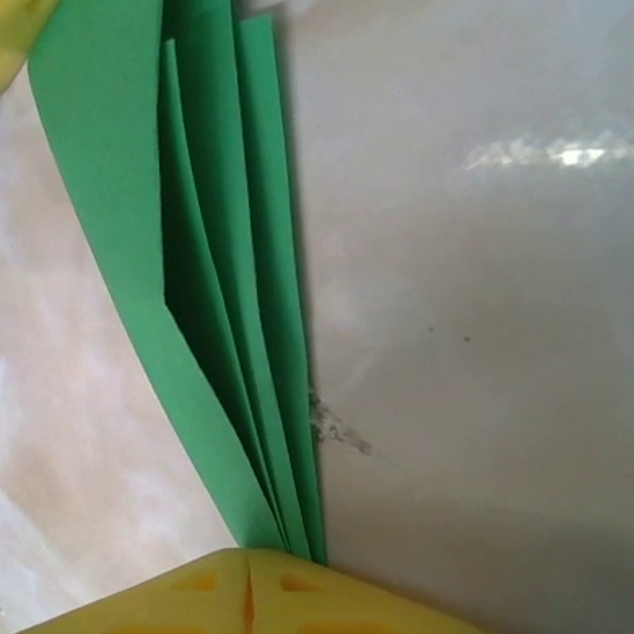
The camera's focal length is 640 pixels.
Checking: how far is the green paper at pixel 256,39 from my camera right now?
About 2.7 in

